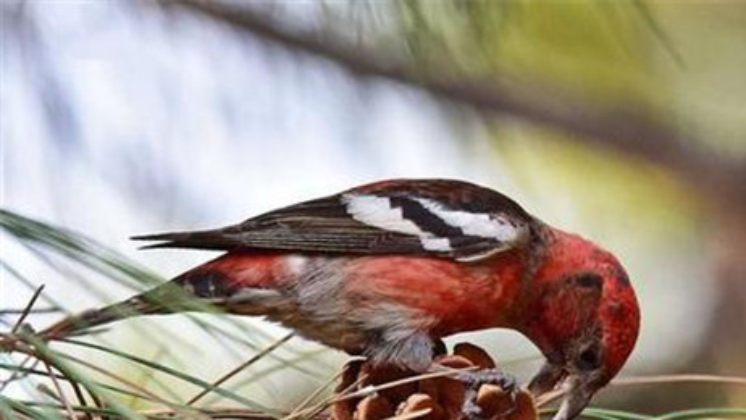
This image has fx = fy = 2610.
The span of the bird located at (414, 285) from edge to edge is 1.8 in.
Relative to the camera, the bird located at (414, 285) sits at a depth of 25.4 in.
